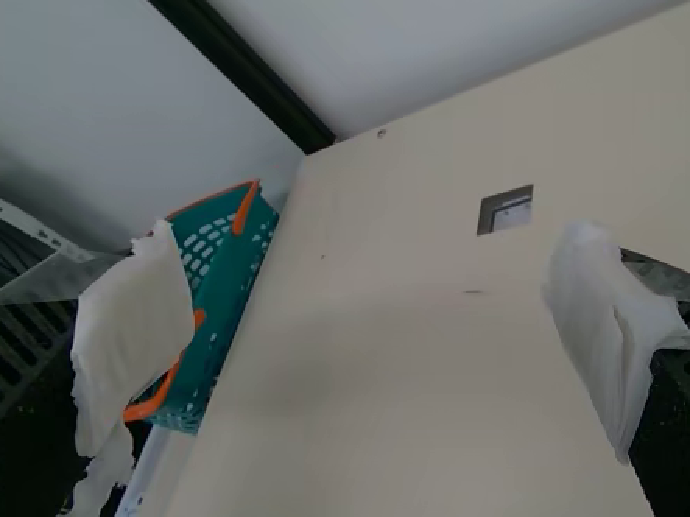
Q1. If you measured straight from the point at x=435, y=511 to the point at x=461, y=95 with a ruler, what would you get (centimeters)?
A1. 52.2 cm

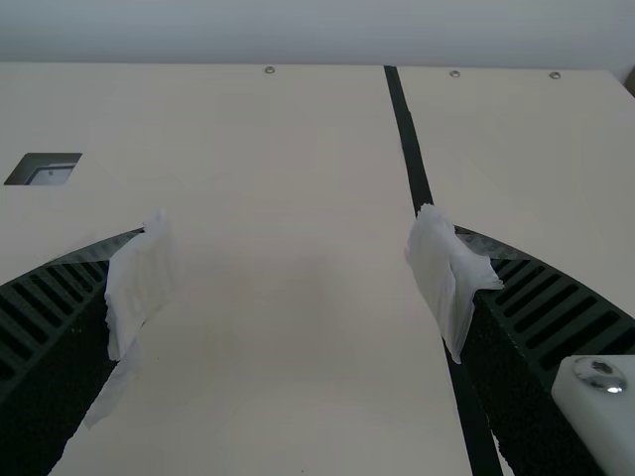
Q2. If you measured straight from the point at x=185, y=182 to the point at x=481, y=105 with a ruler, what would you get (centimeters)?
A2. 37.1 cm

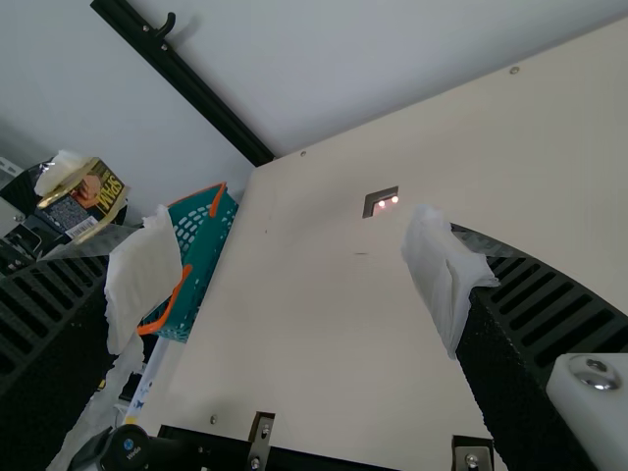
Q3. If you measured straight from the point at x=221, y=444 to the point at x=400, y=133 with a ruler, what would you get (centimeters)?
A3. 58.8 cm

